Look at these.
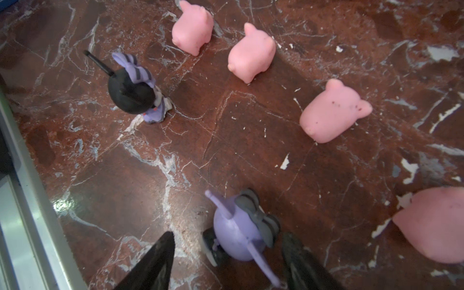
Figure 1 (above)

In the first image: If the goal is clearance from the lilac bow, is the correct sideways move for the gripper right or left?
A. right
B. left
A.

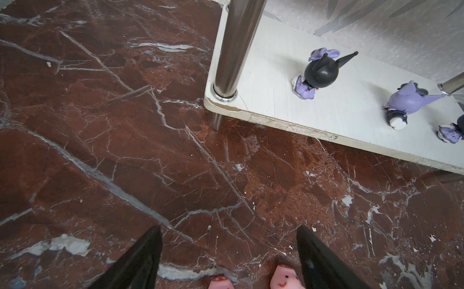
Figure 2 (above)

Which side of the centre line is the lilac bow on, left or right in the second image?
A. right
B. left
A.

